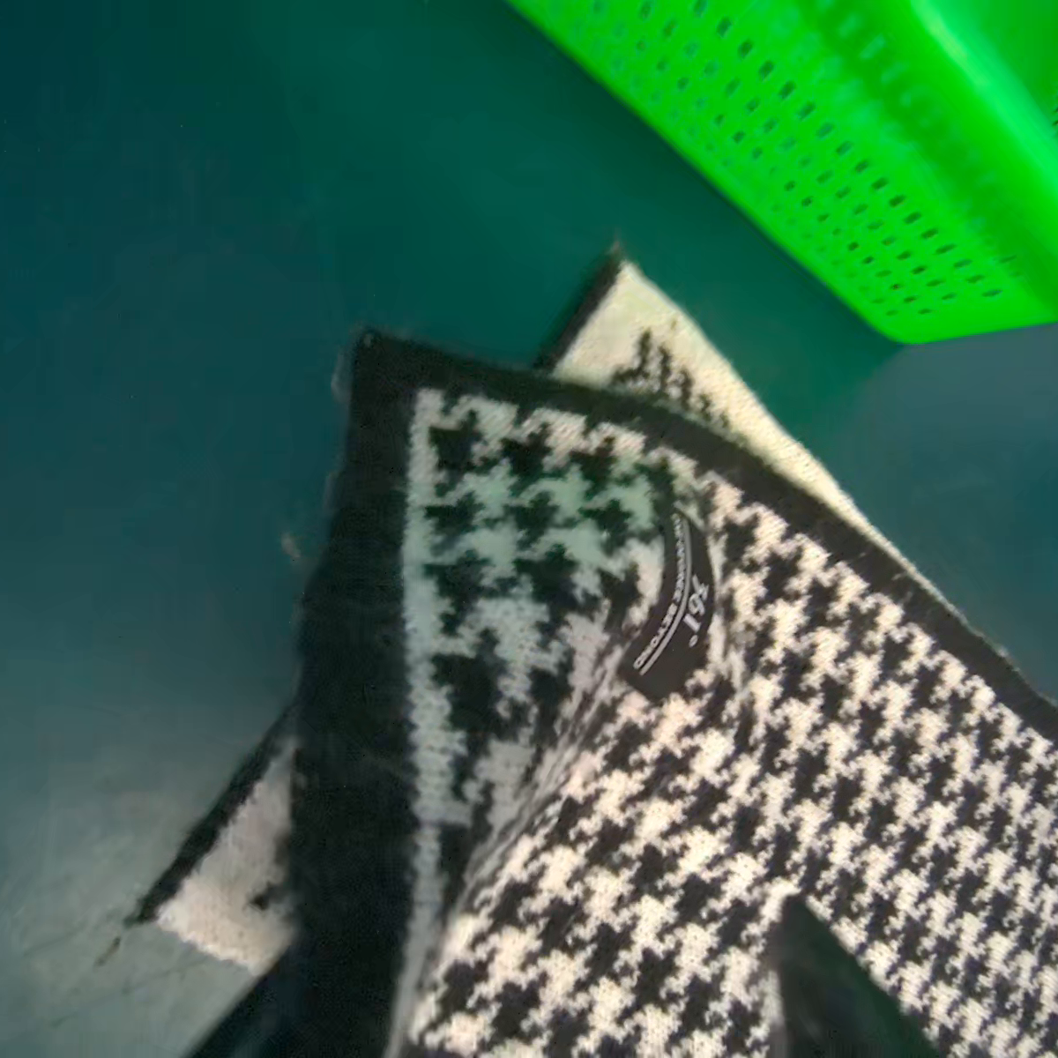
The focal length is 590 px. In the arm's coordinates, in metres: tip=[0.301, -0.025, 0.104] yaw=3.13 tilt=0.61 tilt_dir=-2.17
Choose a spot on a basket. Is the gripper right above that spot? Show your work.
Basket: pixel (1004, 163)
Spot straight below the gripper: (458, 742)
Offset right in the picture ≈ 0.100 m
Offset up in the picture ≈ 0.131 m
Picture right, in the arm's axes = (cos(yaw), sin(yaw)) = (cos(3.13), sin(3.13)) = (-1.000, 0.012)
Picture up, in the arm's axes = (-sin(yaw), cos(yaw)) = (-0.012, -1.000)
Move = offset right · picture right + offset up · picture up = 0.100 · (-1.000, 0.012) + 0.131 · (-0.012, -1.000) = (-0.102, -0.130) m
New position = tip + move = (0.301, -0.025) + (-0.102, -0.130) = (0.199, -0.155) m
Length of the move = √((-0.102)² + (-0.130)²) = 0.165 m
Lined up (within 0.02 m)? 0.165 ≥ 0.02, so no
